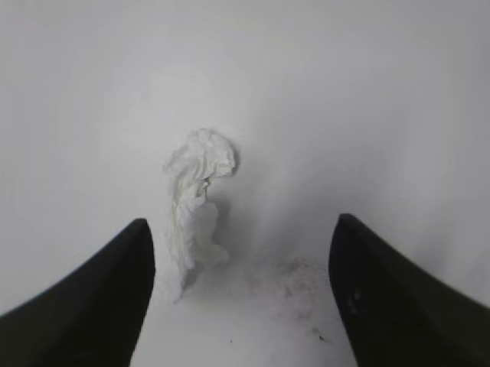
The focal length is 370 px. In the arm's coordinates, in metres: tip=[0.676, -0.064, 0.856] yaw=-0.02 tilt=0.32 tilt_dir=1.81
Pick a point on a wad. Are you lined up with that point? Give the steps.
Wad: at (195, 198)
Where the gripper would land: (252, 200)
Error right in the image ≈ -0.029 m
Error up in the image ≈ 0.001 m
Image right, in the arm's axes = (cos(yaw), sin(yaw)) = (cos(-0.02), sin(-0.02)) = (1.000, -0.020)
Image up, in the arm's axes = (-sin(yaw), cos(yaw)) = (0.020, 1.000)
Move = error right × image right + error up × image up = -0.029 × (1.000, -0.020) + 0.001 × (0.020, 1.000) = (-0.029, 0.002) m
New position = tip + move = (0.676, -0.064) + (-0.029, 0.002) = (0.647, -0.062) m
Length of the move = √((-0.029)² + 0.002²) = 0.029 m
Lined up (within 0.02 m)? 0.029 ≥ 0.02, so no
